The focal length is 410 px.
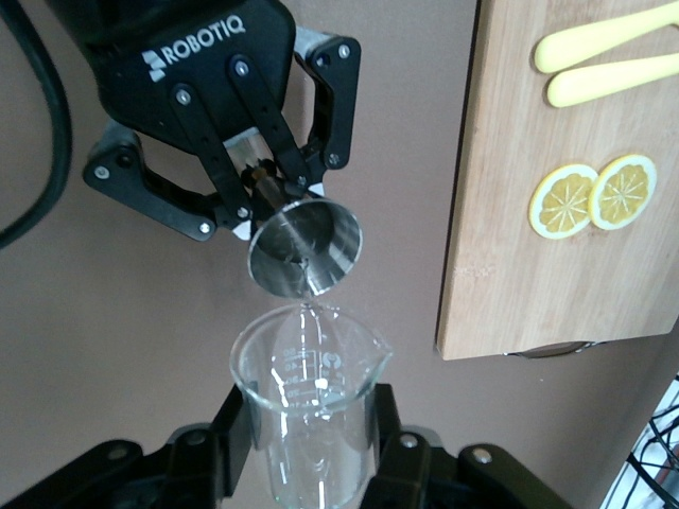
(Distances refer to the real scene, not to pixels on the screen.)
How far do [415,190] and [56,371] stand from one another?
31.9 centimetres

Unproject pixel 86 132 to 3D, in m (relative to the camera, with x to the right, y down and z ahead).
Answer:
(-0.159, -0.077, 0.253)

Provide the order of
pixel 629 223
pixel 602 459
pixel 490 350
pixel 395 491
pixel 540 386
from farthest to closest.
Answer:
1. pixel 602 459
2. pixel 540 386
3. pixel 490 350
4. pixel 629 223
5. pixel 395 491

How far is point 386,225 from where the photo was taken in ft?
1.034

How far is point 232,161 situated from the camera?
0.543 feet

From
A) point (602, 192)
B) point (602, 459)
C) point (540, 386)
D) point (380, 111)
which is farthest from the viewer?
point (602, 459)

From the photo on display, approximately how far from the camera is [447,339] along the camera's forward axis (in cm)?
35.7

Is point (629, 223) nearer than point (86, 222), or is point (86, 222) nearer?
point (86, 222)

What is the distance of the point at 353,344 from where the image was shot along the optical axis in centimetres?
15.8

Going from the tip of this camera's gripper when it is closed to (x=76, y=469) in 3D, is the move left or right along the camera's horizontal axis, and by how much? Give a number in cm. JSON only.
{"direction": "left", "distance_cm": 5.6}

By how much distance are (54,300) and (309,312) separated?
0.242 m

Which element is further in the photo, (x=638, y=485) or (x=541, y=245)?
(x=638, y=485)

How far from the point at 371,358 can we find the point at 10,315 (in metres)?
0.295

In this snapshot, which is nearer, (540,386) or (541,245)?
(541,245)

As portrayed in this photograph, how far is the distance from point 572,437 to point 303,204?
50.1 centimetres

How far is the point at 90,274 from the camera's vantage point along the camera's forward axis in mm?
295

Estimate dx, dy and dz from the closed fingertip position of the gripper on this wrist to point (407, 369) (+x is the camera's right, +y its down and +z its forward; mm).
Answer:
(73, 48, 225)

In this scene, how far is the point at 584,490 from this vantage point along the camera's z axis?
543 millimetres

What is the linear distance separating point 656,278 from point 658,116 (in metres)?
0.152

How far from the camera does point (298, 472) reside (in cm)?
14.3

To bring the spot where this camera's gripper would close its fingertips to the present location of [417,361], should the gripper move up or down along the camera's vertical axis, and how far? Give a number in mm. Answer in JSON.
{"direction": "down", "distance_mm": 39}

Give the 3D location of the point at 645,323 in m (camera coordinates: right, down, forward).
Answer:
(0.291, 0.065, 0.390)

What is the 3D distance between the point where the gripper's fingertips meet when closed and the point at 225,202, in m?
0.090

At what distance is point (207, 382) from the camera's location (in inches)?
14.06

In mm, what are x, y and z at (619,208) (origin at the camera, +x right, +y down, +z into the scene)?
(215, -37, 315)

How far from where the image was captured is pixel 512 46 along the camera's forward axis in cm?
25.4

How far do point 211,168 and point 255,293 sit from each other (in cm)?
17.7
